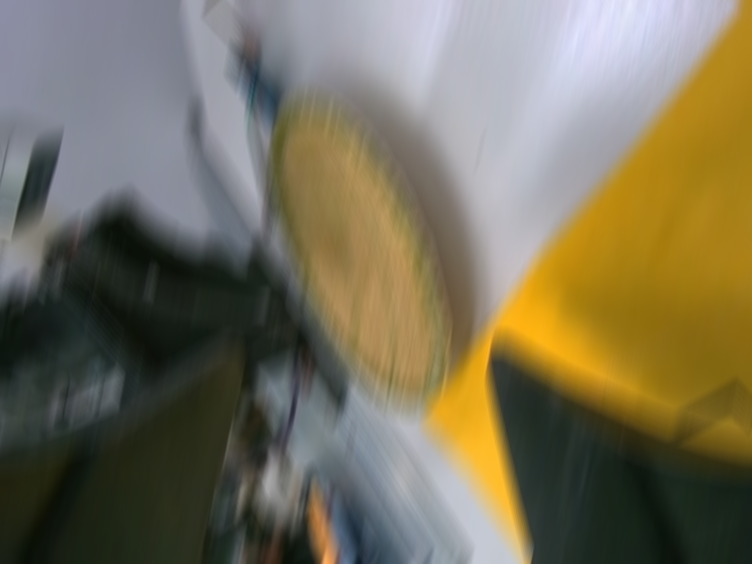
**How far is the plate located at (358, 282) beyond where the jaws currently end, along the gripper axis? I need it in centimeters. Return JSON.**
{"result_cm": 10.5}

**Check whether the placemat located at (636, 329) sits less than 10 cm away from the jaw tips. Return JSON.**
{"result": true}

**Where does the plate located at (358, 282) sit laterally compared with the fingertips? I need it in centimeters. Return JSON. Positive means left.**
{"left_cm": 0.6}

